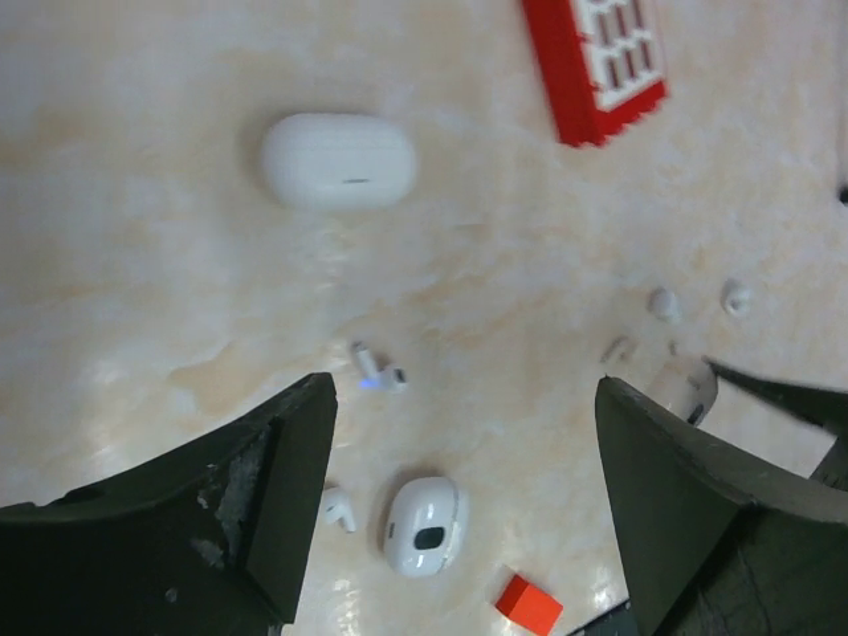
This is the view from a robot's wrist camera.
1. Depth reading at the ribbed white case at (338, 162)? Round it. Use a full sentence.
The range from the camera to the ribbed white case at (338, 162) is 23 cm.
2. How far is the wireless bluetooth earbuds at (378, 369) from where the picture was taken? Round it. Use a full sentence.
The image puts the wireless bluetooth earbuds at (378, 369) at a depth of 29 cm.
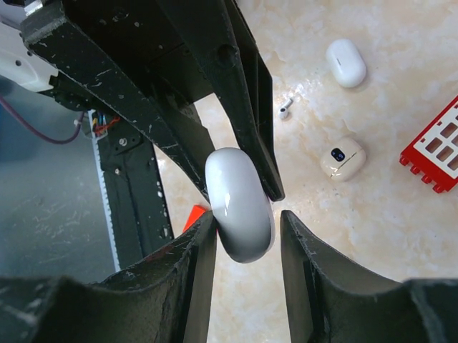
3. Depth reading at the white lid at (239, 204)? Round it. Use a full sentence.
The range from the camera to the white lid at (239, 204) is 13 cm.
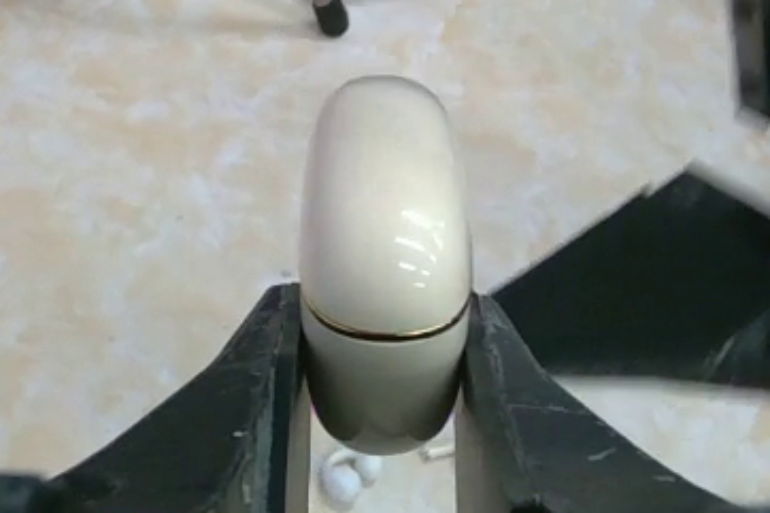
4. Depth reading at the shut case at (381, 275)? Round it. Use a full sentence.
The range from the camera to the shut case at (381, 275) is 11 cm.
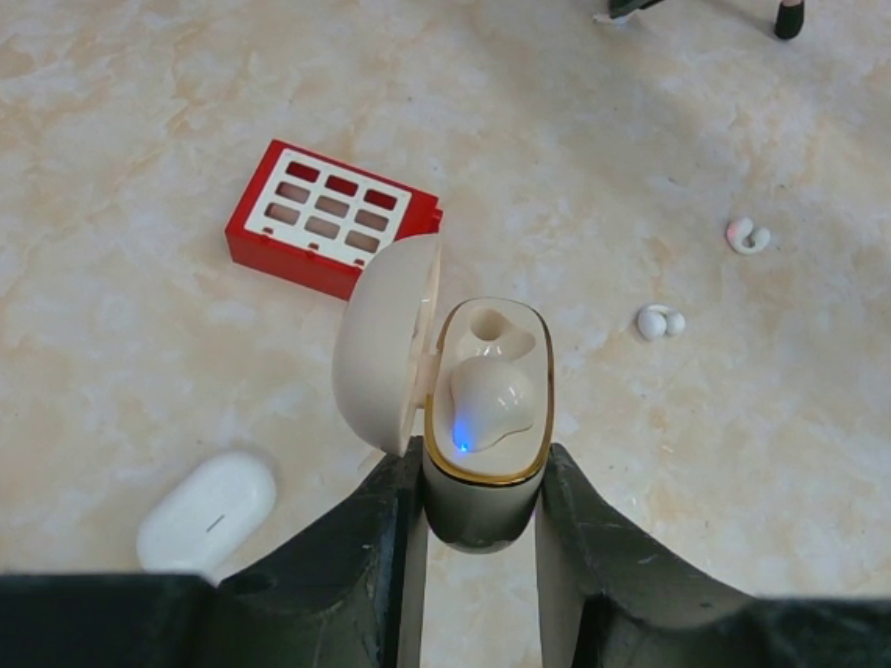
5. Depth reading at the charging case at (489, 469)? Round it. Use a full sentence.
The range from the camera to the charging case at (489, 469) is 11 cm.
